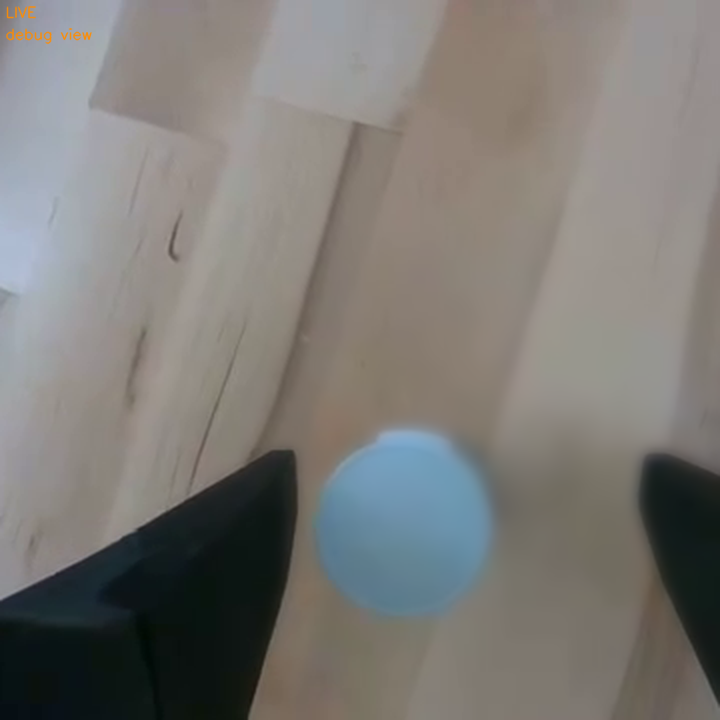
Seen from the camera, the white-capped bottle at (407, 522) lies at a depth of 93 mm.
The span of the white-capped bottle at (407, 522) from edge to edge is 26 mm.
